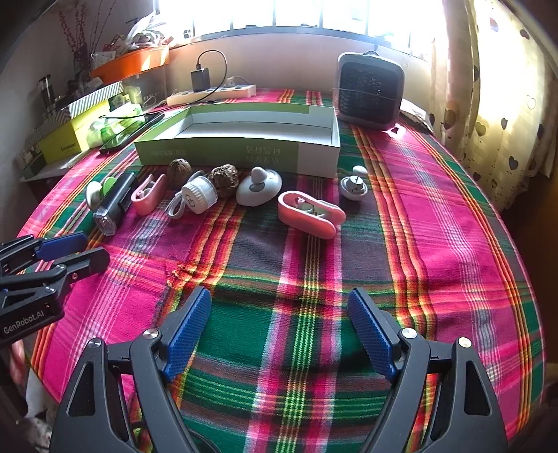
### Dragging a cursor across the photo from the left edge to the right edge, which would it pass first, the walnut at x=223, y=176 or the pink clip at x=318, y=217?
the walnut

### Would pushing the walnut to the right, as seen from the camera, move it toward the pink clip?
yes

